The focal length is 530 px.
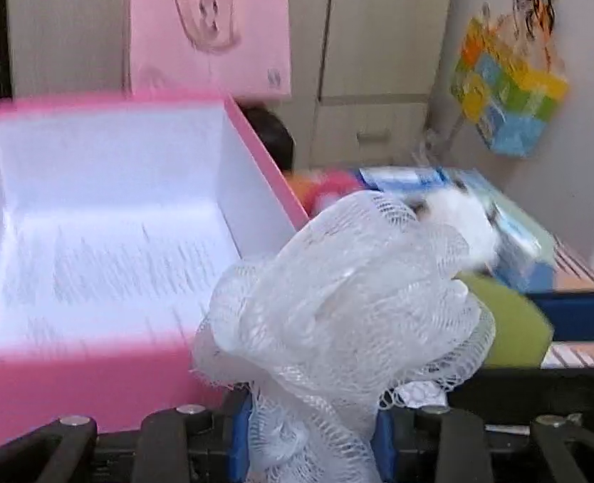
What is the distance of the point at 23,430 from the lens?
0.197 metres

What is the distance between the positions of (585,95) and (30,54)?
1.105 metres

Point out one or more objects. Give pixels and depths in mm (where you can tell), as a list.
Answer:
- white mesh bath pouf (345, 321)
- green sponge (513, 324): 147 mm
- open pink box (39, 385): 187 mm
- pink bag (210, 36): 964 mm

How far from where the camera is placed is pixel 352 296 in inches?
4.38

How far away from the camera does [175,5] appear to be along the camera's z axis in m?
0.933

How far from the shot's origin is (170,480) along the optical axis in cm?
7.5

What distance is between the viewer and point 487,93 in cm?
103.7

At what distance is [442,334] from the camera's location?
11.4 centimetres

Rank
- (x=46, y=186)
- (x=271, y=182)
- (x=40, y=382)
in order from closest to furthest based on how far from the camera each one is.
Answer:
(x=40, y=382) < (x=271, y=182) < (x=46, y=186)

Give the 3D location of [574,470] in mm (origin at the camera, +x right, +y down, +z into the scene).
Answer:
(44, 36, 71)

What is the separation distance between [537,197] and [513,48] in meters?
0.330

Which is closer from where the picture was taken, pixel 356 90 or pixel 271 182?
pixel 271 182

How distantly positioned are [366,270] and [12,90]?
1.091 metres

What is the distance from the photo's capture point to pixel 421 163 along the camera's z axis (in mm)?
1377

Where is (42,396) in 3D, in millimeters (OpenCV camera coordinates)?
(-103, 61, 191)

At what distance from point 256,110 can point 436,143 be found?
0.550 m

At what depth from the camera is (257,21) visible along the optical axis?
0.990 m

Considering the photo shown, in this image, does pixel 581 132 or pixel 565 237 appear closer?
pixel 581 132
